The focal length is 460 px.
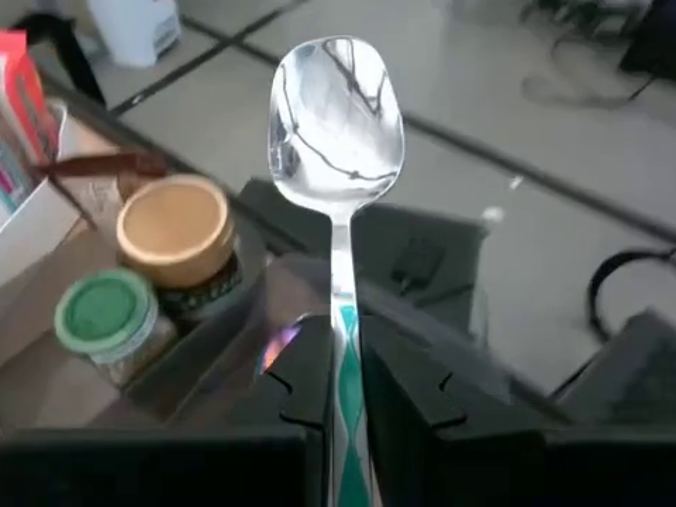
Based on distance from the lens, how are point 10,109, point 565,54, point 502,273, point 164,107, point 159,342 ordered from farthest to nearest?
point 565,54, point 164,107, point 502,273, point 10,109, point 159,342

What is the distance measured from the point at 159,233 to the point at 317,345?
0.545ft

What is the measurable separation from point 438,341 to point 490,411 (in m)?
0.183

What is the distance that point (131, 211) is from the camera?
9.16 inches

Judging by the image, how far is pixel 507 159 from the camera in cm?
164.4

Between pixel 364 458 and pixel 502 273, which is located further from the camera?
pixel 502 273

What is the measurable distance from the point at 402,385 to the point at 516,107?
1968 mm

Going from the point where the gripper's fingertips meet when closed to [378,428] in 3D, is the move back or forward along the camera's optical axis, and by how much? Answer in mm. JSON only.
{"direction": "back", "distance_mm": 28}

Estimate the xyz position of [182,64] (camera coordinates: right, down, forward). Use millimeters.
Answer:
(-698, -849, 1978)

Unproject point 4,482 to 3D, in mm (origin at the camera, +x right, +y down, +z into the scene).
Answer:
(-26, 18, 33)

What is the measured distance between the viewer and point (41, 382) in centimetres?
29.4

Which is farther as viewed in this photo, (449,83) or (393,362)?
(449,83)

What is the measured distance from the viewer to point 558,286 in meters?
1.340

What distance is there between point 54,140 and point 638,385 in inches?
27.45

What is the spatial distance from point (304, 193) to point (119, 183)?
0.182 meters

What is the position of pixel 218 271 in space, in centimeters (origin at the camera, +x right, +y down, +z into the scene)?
(-6.4, 0.9, 23.9)

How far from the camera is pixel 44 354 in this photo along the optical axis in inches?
12.03

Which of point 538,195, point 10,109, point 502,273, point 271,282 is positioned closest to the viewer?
point 271,282

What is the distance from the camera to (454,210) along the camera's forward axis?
4.917 feet

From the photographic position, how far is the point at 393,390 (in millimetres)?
73

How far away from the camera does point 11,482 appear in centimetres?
3.3

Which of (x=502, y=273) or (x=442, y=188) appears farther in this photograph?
(x=442, y=188)

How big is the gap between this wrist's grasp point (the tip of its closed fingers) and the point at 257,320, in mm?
175

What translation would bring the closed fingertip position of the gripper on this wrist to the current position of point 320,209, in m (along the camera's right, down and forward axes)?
(-0.006, -0.031, 0.011)

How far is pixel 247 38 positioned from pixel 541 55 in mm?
1311

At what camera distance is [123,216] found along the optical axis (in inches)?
9.03

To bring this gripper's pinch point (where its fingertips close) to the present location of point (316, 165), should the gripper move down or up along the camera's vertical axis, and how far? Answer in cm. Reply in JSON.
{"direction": "up", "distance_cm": 4.3}
